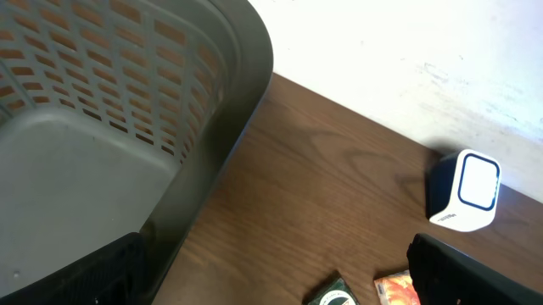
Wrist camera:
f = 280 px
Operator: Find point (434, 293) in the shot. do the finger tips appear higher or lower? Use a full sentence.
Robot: The finger tips are higher in the shot.
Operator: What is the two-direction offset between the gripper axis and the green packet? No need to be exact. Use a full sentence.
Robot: Aiming the tool tip at the green packet without moving forward requires 77 millimeters right and 251 millimeters down.
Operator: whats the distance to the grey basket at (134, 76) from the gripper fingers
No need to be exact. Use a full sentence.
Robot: The distance from the fingertips to the grey basket is 233 millimeters.
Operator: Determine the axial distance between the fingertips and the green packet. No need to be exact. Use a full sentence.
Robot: In the pointing direction, the distance still to close between the jaws and the green packet is 173 millimeters.
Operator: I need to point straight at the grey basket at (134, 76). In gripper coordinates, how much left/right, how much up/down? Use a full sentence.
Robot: The sideways and vertical offset from the gripper's axis to the grey basket at (134, 76) is 130 millimeters left and 24 millimeters up.
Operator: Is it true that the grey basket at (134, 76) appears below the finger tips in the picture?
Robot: No.
